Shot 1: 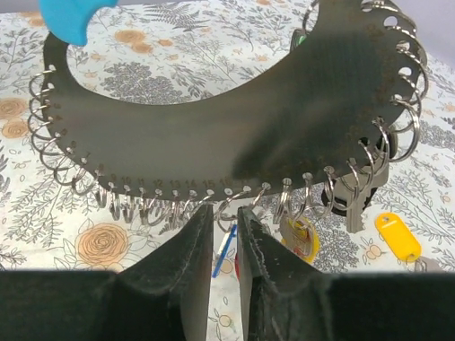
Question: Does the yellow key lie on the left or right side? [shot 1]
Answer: Right

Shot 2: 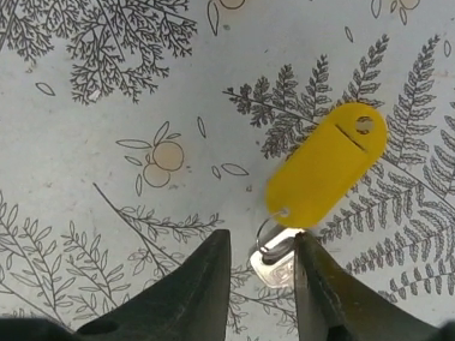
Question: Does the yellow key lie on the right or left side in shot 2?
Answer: Right

